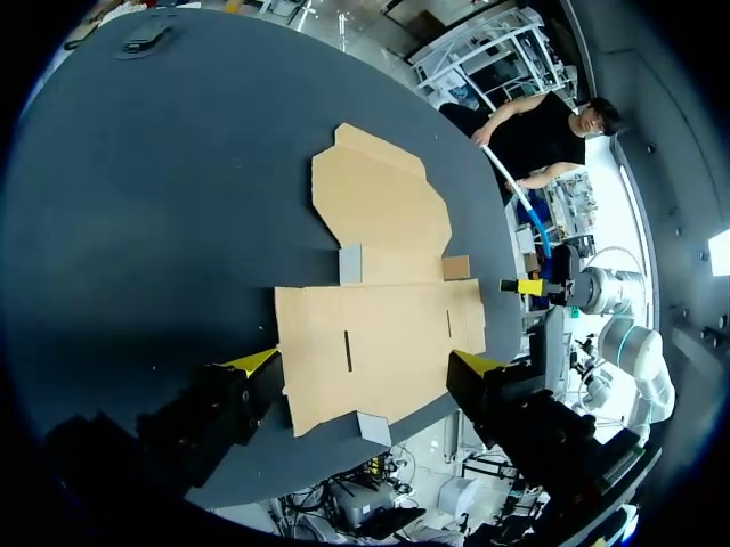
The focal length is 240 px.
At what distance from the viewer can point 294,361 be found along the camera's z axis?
19.0cm

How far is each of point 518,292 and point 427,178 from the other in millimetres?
256

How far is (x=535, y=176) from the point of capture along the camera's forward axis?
1044mm

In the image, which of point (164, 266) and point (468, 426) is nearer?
point (164, 266)

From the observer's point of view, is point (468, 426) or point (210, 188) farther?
point (468, 426)

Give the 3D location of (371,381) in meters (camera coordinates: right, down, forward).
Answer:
(0.005, 0.126, 0.247)

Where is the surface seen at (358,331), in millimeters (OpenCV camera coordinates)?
(-9, 67, 249)

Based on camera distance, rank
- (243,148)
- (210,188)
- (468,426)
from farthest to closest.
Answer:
1. (468,426)
2. (243,148)
3. (210,188)

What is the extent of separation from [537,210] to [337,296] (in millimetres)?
4645

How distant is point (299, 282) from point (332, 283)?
36mm

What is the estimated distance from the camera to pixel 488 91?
2.229 meters

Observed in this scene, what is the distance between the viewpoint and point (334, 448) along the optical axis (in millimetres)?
202

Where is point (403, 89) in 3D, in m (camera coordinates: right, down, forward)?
(0.083, -0.410, 0.439)

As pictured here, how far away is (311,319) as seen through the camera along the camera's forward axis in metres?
0.218

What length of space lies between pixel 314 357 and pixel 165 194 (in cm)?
20.3

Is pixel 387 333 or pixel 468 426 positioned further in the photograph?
pixel 468 426

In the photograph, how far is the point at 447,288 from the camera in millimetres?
368

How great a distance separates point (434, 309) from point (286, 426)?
249 mm

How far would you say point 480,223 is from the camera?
0.517 meters

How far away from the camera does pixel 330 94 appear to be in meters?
0.289

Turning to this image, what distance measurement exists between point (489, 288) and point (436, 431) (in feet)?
4.963

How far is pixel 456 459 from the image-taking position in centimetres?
145.6

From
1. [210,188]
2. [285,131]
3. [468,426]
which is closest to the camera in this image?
[210,188]
